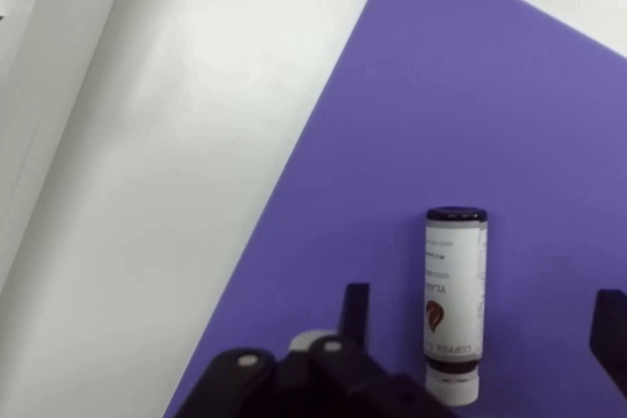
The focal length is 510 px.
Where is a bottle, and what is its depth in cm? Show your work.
Location: (454, 289)
Opposite edges: (424, 306), (484, 307)
Size in the image = √((484 - 424)² + (307 - 306)²) = 60 px
Physical size ≈ 2.4 cm
Depth = focal length · physical size / size in the image = 510 · 2.4 / 60 = 20.4 cm
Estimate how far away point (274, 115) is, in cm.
21.2
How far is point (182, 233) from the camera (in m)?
0.225
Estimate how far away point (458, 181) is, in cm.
21.0
